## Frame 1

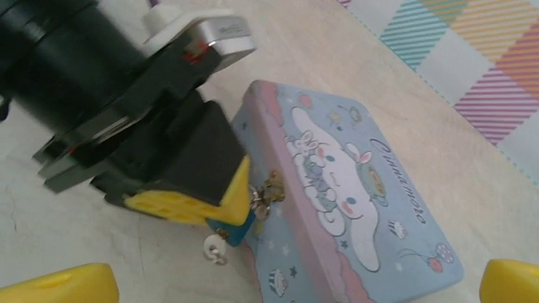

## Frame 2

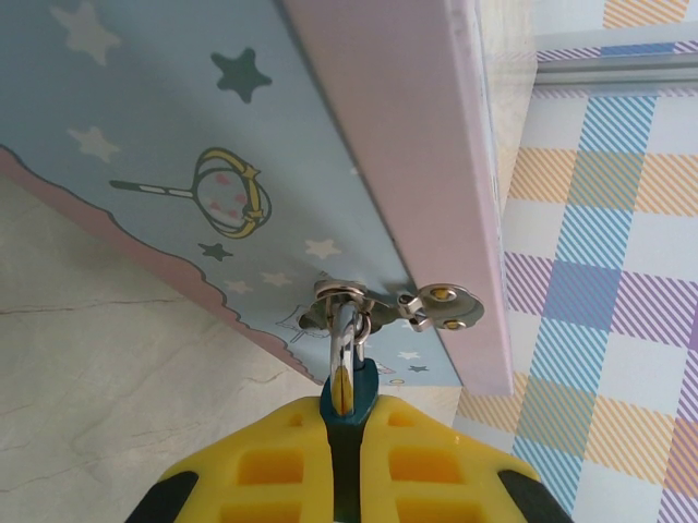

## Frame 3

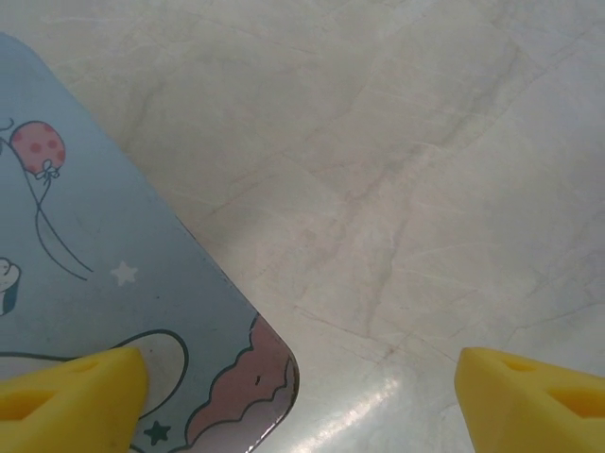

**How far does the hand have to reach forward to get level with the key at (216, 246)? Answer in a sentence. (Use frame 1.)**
I'd say 9.1 centimetres.

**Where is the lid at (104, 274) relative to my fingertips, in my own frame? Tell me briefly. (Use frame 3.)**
5.0 centimetres to the left, 2.0 centimetres up and 1.2 centimetres forward.

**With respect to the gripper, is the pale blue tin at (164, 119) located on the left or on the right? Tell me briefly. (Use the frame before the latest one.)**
From what I can see, left.

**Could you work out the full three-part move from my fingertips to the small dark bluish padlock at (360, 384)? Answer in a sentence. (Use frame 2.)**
Go 0.3 centimetres to the right, 1.5 centimetres up and 0.3 centimetres back.

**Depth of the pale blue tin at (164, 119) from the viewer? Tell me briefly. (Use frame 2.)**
Estimated at 6.0 centimetres.

